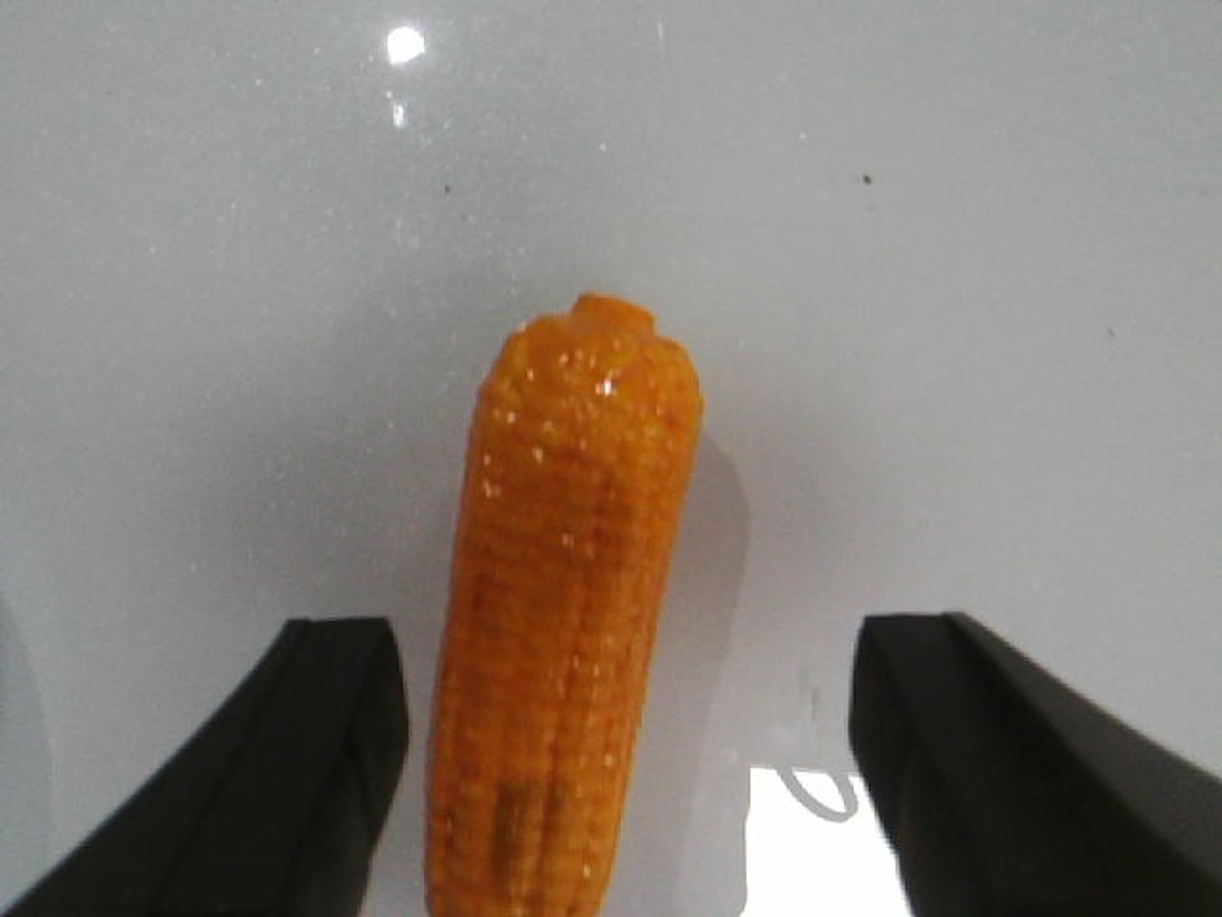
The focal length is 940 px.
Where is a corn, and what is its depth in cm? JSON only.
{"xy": [587, 411], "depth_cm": 17.7}
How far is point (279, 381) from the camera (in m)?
0.226
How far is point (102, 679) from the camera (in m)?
0.220
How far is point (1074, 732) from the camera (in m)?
0.084
